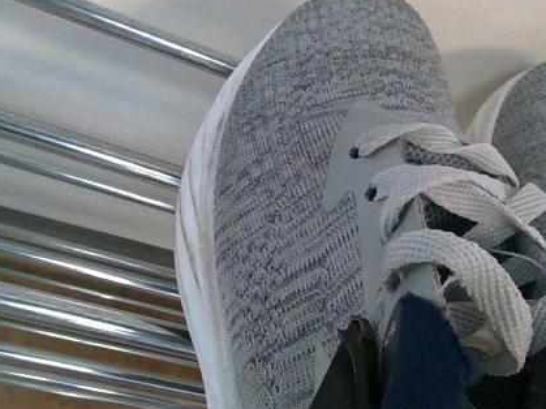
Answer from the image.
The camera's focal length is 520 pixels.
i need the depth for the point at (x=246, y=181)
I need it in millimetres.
That's 135 mm.

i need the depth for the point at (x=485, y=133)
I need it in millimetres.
That's 219 mm.

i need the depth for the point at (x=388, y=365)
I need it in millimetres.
That's 74 mm.

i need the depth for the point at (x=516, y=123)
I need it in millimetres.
That's 209 mm.

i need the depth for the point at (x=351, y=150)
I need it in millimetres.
That's 121 mm.

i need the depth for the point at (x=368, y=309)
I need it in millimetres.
That's 91 mm.

